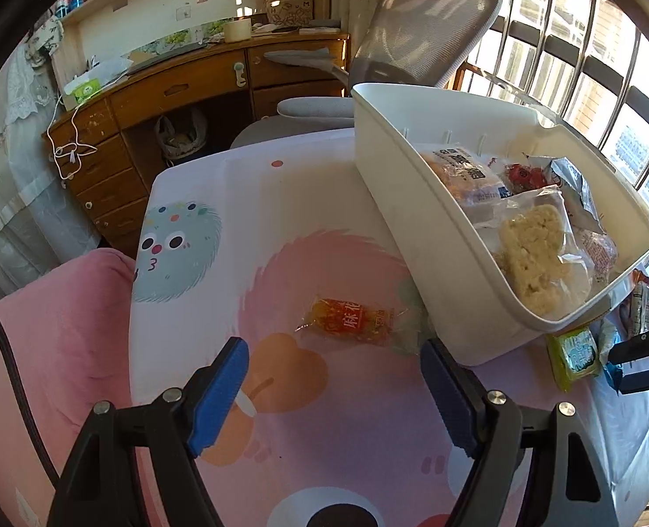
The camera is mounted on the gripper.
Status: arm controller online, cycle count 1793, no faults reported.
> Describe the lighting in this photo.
Bright daylight comes in through the window at the upper right, leaving parts of the room in softer shade.
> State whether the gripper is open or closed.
It is open.
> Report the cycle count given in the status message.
The cycle count is 1793.
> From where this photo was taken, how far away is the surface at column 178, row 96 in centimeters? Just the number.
67.4
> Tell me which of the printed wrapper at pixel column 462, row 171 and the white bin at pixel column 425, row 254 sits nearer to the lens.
white bin
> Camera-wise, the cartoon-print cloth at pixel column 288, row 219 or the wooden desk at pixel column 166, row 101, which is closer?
cartoon-print cloth
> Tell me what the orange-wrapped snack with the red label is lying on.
It is lying on the cloth printed with cartoon faces.
